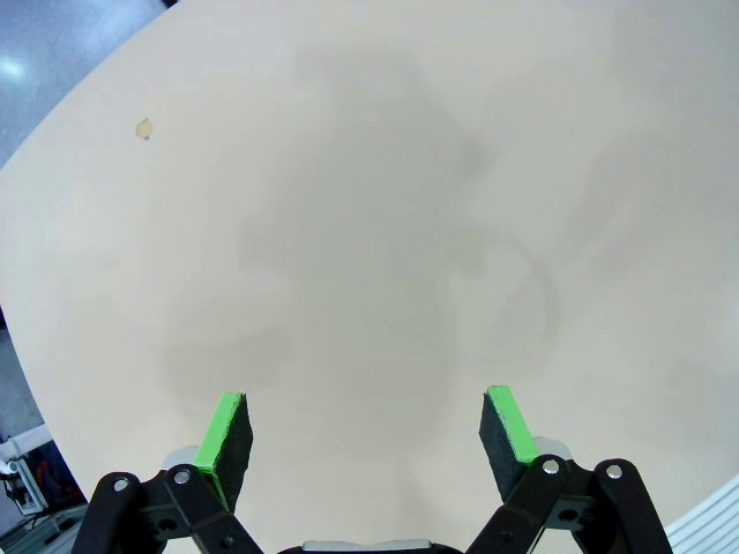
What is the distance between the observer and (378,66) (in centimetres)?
26.1

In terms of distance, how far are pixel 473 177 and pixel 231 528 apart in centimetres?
23.9

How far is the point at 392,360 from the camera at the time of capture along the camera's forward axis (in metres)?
0.271

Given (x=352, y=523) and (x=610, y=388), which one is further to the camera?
(x=352, y=523)

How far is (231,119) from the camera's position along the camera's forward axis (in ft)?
0.905

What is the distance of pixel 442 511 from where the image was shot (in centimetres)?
27.2

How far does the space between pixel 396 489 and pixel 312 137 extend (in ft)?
0.830

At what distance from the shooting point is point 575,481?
9.2 cm

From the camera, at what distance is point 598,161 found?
0.806 ft

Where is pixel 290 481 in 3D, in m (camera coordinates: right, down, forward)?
(-0.058, 0.148, 0.285)

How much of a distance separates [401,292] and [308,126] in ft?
0.420

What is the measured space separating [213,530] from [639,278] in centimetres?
28.4

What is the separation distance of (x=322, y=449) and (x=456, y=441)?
0.094 m

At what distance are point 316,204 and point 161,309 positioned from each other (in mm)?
144

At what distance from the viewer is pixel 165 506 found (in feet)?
0.284

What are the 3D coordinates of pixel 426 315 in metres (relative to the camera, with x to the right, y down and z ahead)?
(0.037, 0.021, 0.266)

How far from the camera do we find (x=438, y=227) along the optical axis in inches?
10.32

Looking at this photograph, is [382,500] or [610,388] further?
[382,500]

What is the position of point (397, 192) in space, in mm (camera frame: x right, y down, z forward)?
(19, -59, 264)

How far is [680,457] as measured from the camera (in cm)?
24.7

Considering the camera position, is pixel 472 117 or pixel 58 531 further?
pixel 58 531
